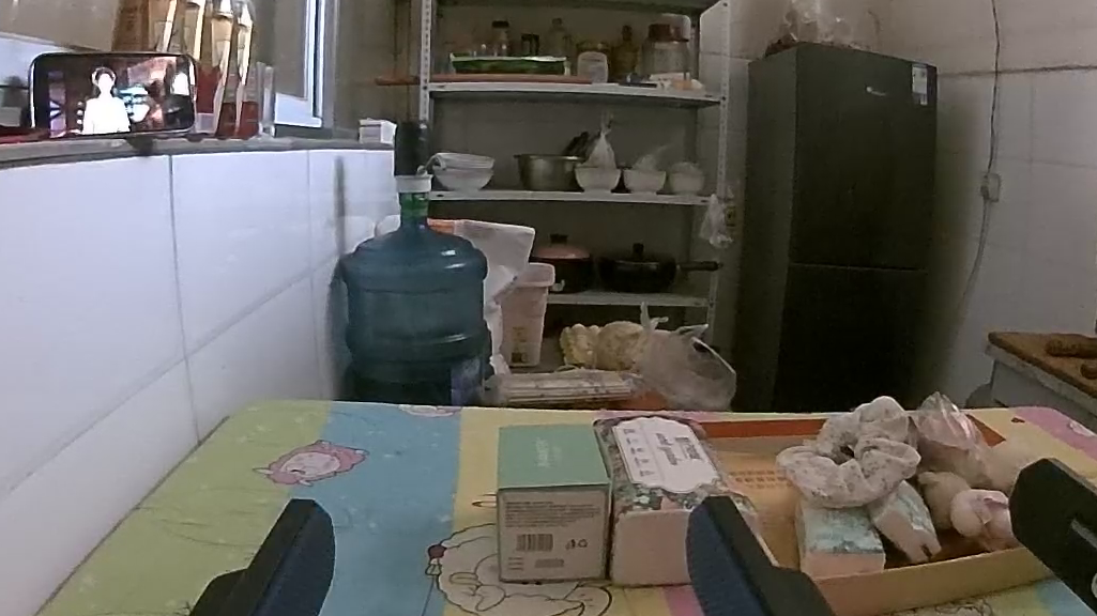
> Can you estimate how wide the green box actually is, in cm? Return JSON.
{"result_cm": 6.3}
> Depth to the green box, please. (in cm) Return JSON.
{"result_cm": 36.4}
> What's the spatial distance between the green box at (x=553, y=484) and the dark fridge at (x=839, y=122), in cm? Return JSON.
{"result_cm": 195.1}
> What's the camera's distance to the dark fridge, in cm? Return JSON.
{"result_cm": 184.3}
